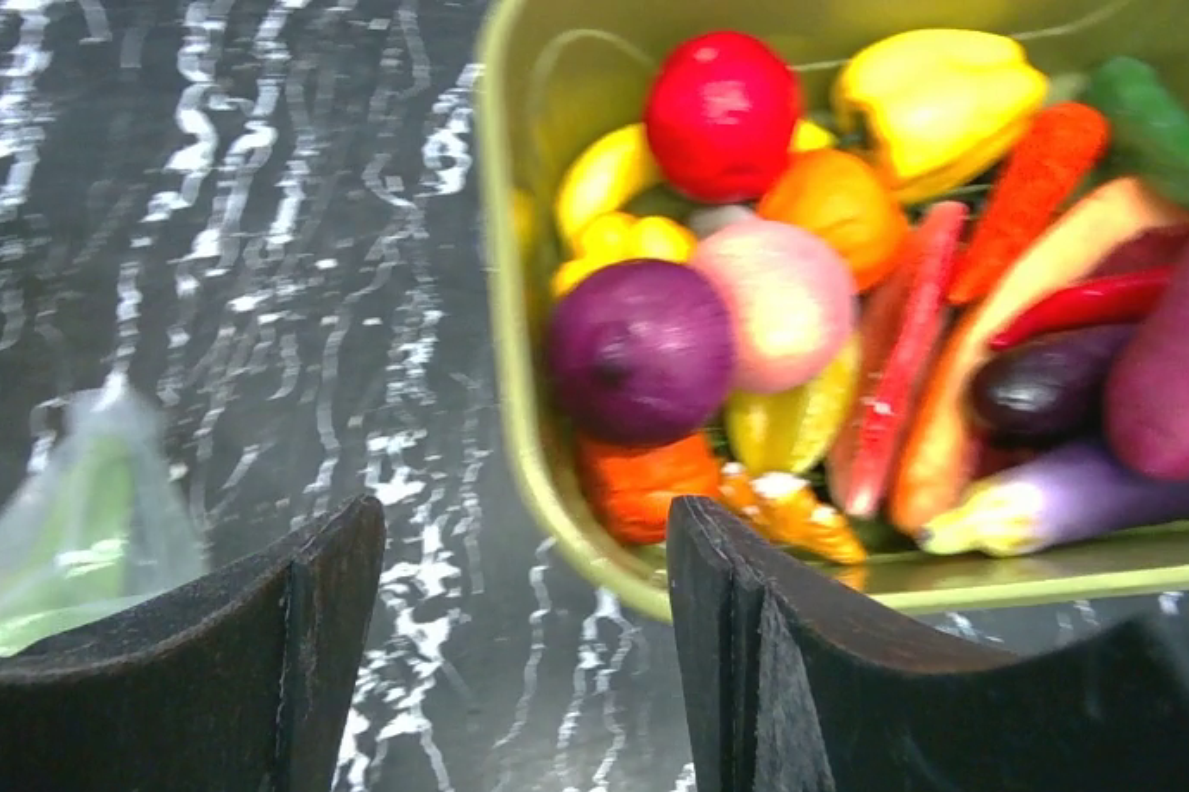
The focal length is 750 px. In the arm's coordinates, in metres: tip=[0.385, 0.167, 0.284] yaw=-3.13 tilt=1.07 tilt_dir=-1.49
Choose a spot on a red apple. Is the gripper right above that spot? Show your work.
Red apple: at (722, 111)
Spot straight below the gripper: (570, 531)
Error right in the picture: about 0.063 m
Error up in the picture: about 0.179 m
Picture right, in the arm's axes = (cos(yaw), sin(yaw)) = (cos(-3.13), sin(-3.13)) = (-1.000, -0.012)
Picture up, in the arm's axes = (-sin(yaw), cos(yaw)) = (0.012, -1.000)
Move = error right * picture right + error up * picture up = 0.063 * (-1.000, -0.012) + 0.179 * (0.012, -1.000) = (-0.061, -0.180) m
Goal = tip + move = (0.385, 0.167) + (-0.061, -0.180) = (0.324, -0.013) m
Distance to move = sqrt((-0.061)^2 + (-0.180)^2) = 0.190 m
Lined up (within 0.02 m)? 0.190 >= 0.02, so no
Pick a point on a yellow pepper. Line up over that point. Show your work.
Yellow pepper: at (941, 90)
Spot straight below the gripper: (570, 531)
Error right in the picture: about 0.168 m
Error up in the picture: about 0.204 m
Picture right, in the arm's axes = (cos(yaw), sin(yaw)) = (cos(-3.13), sin(-3.13)) = (-1.000, -0.012)
Picture up, in the arm's axes = (-sin(yaw), cos(yaw)) = (0.012, -1.000)
Move = error right * picture right + error up * picture up = 0.168 * (-1.000, -0.012) + 0.204 * (0.012, -1.000) = (-0.166, -0.206) m
Goal = tip + move = (0.385, 0.167) + (-0.166, -0.206) = (0.219, -0.039) m
Distance to move = sqrt((-0.166)^2 + (-0.206)^2) = 0.265 m
Lined up before the move (within 0.02 m)? 0.265 >= 0.02, so no
